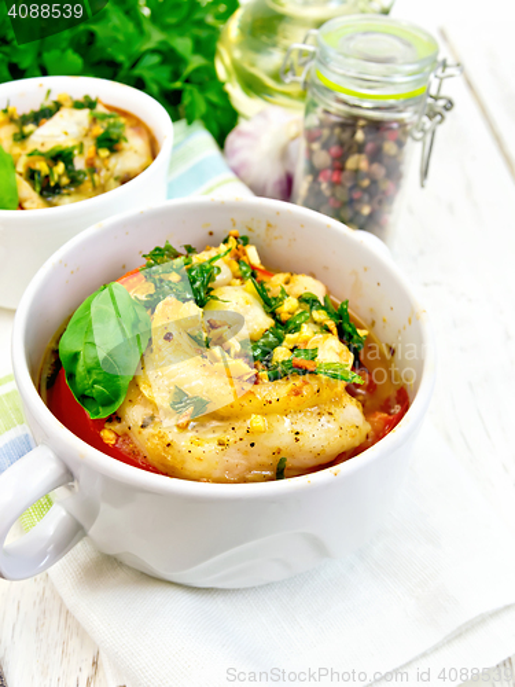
front-most of the point at (221, 221), the jar metal clasp at (434, 114):
The point at (221, 221)
measured distance the point at (221, 221) to the jar metal clasp at (434, 114):
147 mm
the glass jar lid at (375, 58) depth estimate:
426 mm
d(the glass jar with clip lid at (364, 114), the glass jar lid at (375, 58)):
25 mm
Euclidean the point at (416, 69)–the point at (99, 430):
215 mm
measured depth of the glass jar with clip lid at (364, 114):
436 mm
estimated depth of the point at (99, 430):
319 mm
depth to the point at (416, 69):
419 mm
